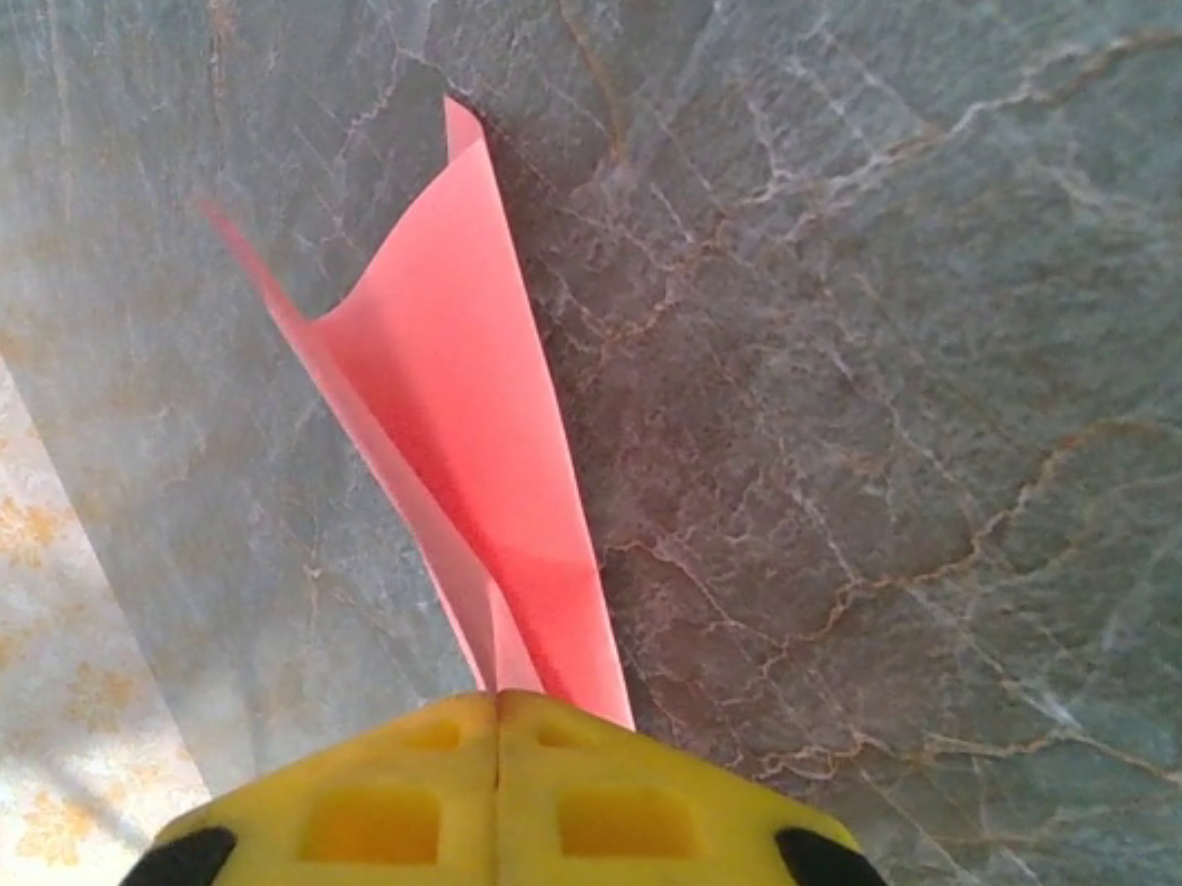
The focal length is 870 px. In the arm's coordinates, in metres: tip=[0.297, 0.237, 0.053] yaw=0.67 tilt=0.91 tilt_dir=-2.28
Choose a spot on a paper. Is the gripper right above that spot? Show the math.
Paper: pixel (428, 363)
Spot straight below the gripper: (729, 579)
Gap right in the picture ≈ -0.055 m
Gap up in the picture ≈ 0.010 m
Picture right, in the arm's axes = (cos(yaw), sin(yaw)) = (cos(0.67), sin(0.67)) = (0.784, 0.621)
Picture up, in the arm's axes = (-sin(yaw), cos(yaw)) = (-0.621, 0.784)
Move = gap right · picture right + gap up · picture up = -0.055 · (0.784, 0.621) + 0.010 · (-0.621, 0.784) = (-0.049, -0.026) m
New position = tip + move = (0.297, 0.237) + (-0.049, -0.026) = (0.248, 0.211) m
Distance to move = √((-0.049)² + (-0.026)²) = 0.055 m
Lined up (within 0.02 m)? 0.055 ≥ 0.02, so no
